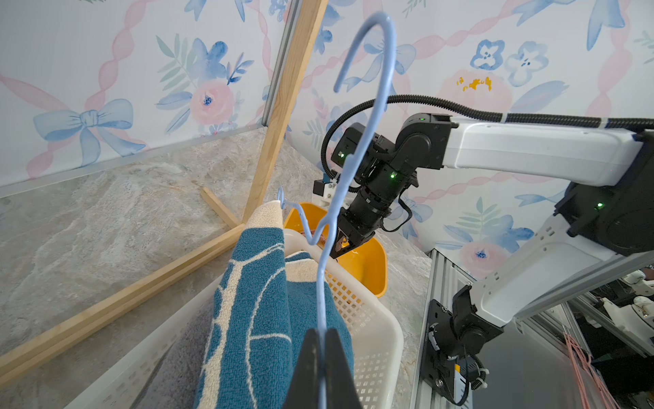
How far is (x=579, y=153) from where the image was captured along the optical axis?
0.27m

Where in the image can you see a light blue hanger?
(375, 116)

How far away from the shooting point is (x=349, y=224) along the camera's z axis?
394mm

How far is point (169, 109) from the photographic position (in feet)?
1.76

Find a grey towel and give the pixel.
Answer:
[177, 362]

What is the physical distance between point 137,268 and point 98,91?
30.7 centimetres

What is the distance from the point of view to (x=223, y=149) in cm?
64.8

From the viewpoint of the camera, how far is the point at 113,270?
0.35m

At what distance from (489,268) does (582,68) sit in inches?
20.18

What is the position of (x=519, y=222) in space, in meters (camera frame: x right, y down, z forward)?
(0.544, 0.036, 0.628)

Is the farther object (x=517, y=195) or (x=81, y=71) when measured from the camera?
(x=517, y=195)

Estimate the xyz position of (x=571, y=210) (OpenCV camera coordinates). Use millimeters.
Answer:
(334, 2, 307)

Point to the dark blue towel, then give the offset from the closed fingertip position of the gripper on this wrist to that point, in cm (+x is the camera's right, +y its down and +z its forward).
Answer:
(261,300), offset (-5.4, 2.6, 10.8)

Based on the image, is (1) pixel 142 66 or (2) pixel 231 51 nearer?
(1) pixel 142 66

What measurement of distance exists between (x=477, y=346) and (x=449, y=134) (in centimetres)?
39.1

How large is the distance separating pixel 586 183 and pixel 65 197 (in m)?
0.76

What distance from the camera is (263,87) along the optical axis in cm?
76.6

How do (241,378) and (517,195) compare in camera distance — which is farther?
(517,195)

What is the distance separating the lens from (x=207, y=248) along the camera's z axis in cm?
38.8

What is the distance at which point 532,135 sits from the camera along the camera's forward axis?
0.902 ft
